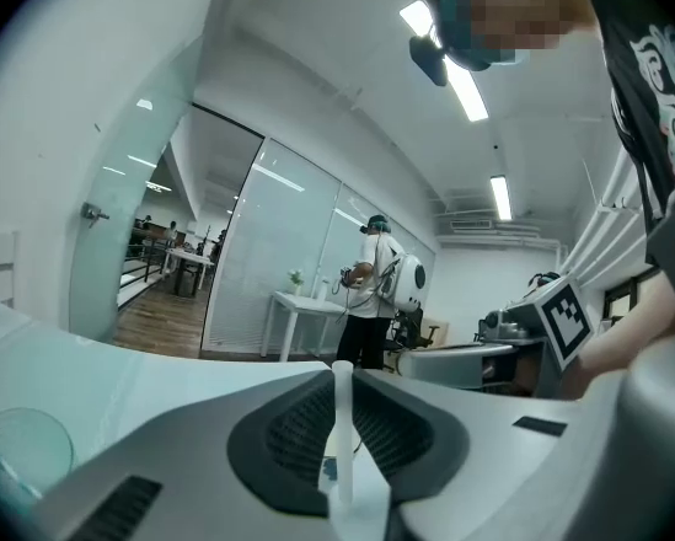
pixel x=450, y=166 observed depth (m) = 2.64
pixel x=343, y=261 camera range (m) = 2.49
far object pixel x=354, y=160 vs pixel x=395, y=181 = pixel x=395, y=181
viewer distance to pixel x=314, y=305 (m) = 1.69
